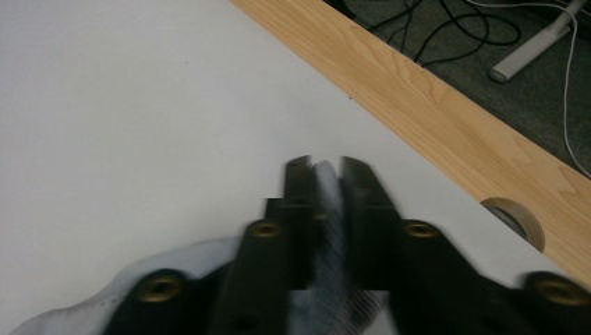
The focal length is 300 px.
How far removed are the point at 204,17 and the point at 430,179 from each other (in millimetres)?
266

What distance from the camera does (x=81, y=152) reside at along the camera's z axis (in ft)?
0.76

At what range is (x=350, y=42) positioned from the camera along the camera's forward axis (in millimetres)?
317

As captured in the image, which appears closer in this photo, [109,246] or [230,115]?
[109,246]

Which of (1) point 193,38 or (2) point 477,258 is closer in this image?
(2) point 477,258

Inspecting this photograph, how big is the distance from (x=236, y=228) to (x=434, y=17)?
1420 mm

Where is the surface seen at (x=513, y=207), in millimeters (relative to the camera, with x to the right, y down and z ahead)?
(165, 30, 227)

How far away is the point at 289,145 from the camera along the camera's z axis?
23.2cm

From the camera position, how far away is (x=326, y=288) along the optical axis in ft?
0.27

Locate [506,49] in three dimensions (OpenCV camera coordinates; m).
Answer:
(0.837, -0.464, 1.188)

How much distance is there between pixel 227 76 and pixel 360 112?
0.395 feet

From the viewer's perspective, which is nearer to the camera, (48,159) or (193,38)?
(48,159)

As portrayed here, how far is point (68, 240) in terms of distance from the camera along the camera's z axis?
0.20m

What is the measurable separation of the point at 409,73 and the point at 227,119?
0.597 feet

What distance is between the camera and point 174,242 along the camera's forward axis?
0.645 ft

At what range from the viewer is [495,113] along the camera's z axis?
1.03m

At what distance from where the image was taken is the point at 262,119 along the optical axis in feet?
0.80

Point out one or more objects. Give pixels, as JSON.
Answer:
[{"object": "cloth", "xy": [328, 210]}]
